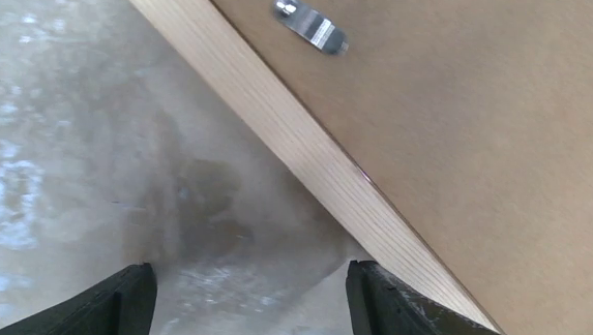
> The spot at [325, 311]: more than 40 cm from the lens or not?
no
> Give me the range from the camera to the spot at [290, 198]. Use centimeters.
~14.9 cm
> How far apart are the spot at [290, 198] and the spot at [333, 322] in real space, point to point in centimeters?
~5.4 cm
